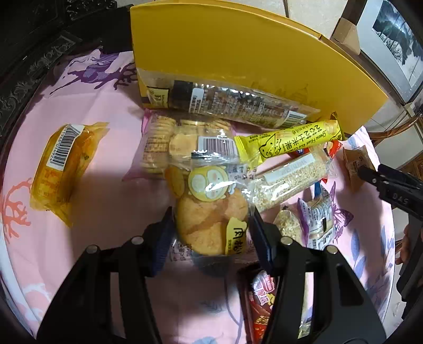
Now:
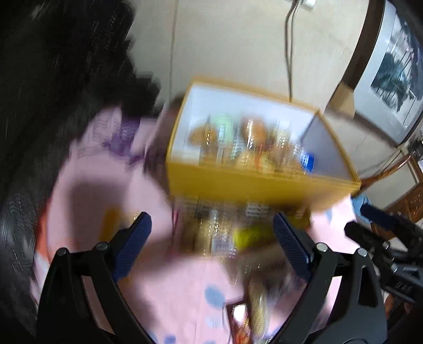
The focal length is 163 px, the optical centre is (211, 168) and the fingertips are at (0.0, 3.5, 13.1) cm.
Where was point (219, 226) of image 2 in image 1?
[211, 129]
